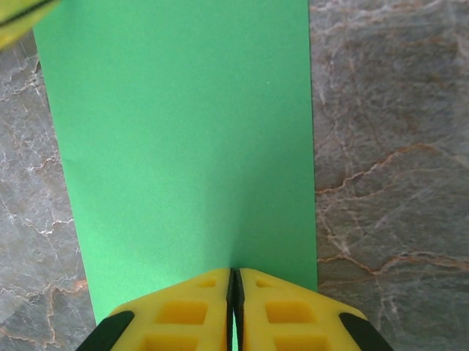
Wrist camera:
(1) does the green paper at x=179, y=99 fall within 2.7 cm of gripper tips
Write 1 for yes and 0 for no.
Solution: 0
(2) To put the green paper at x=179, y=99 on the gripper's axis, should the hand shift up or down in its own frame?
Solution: up
